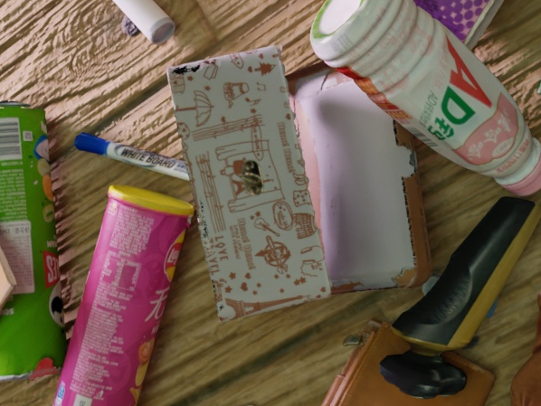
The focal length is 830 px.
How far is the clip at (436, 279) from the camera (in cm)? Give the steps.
Endpoints: (424, 282), (497, 307)
Actual size ≈ 5.8 cm
Apparent size = √((497 − 424)² + (307 − 282)²) = 77 px
Distance = focal length × actual size / apparent size = 830 × 5.8 / 77 = 62.5 cm
